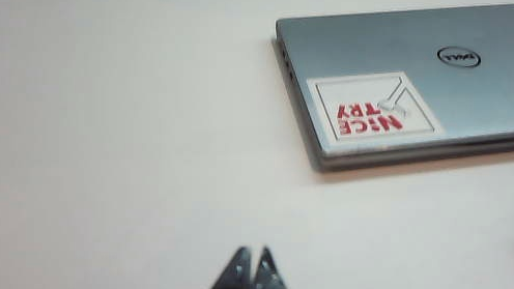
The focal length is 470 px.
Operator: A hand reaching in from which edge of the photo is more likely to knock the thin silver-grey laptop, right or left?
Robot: Right
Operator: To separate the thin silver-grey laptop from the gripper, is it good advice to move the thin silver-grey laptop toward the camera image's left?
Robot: No
